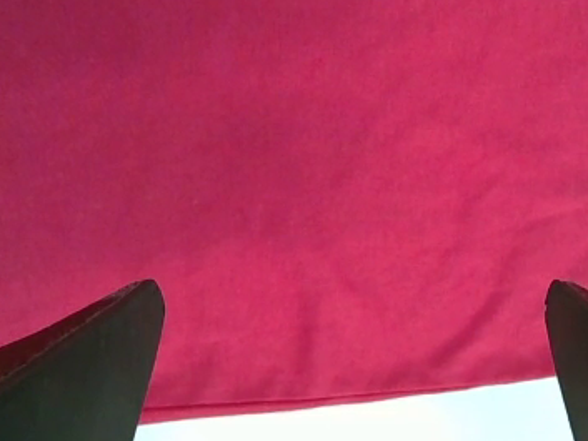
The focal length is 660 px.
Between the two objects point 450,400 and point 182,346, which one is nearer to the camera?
point 182,346

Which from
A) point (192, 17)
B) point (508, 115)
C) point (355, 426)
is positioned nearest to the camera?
point (192, 17)

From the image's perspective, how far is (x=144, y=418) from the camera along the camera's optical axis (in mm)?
270

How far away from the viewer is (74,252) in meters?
0.24

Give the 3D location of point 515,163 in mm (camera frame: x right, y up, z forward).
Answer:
(92, 24, 265)

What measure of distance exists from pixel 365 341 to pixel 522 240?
8.2 cm

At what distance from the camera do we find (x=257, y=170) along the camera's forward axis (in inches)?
9.67

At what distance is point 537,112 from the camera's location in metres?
0.26

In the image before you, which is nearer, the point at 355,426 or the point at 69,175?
the point at 69,175

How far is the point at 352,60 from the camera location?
23.7 centimetres

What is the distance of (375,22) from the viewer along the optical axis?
0.23m

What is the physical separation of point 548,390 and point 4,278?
0.25 m

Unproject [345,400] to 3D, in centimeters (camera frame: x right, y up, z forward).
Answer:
(2.3, -8.0, 28.9)

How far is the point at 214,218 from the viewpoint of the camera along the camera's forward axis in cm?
24.9

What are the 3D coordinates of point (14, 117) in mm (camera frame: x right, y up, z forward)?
(-91, 34, 223)

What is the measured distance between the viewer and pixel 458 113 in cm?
25.2

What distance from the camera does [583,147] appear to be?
26.8 cm

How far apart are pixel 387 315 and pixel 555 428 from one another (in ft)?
0.40

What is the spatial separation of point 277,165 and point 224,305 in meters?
0.06

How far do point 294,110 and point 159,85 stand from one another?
0.157ft

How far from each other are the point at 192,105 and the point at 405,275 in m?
0.11

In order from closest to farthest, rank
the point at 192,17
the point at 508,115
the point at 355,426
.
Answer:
the point at 192,17
the point at 508,115
the point at 355,426

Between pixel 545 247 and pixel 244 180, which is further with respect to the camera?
pixel 545 247
